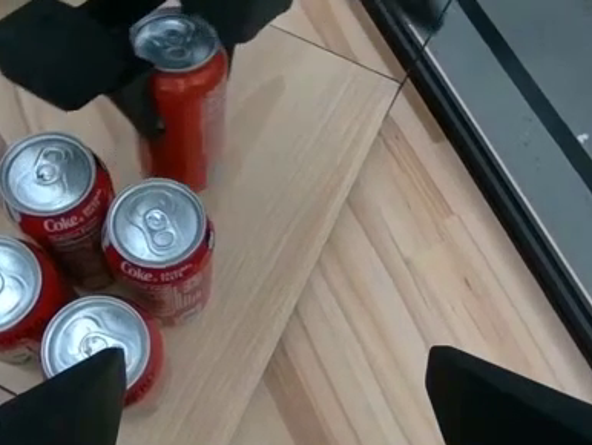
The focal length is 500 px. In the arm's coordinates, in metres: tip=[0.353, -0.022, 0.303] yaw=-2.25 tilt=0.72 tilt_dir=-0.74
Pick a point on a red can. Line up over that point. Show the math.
Red can: at (2, 290)
Spot straight below the gripper: (234, 436)
Error right in the image ~ -0.127 m
Error up in the image ~ 0.065 m
Image right, in the arm's axes = (cos(yaw), sin(yaw)) = (cos(-2.25), sin(-2.25)) = (-0.628, -0.778)
Image up, in the arm's axes = (-sin(yaw), cos(yaw)) = (0.778, -0.628)
Move = error right * image right + error up * image up = -0.127 * (-0.628, -0.778) + 0.065 * (0.778, -0.628) = (0.130, 0.058) m
New position = tip + move = (0.353, -0.022) + (0.130, 0.058) = (0.483, 0.036) m
Distance to move = sqrt(0.130**2 + 0.058**2) = 0.142 m
Lined up before the move (within 0.02 m)? 0.142 >= 0.02, so no
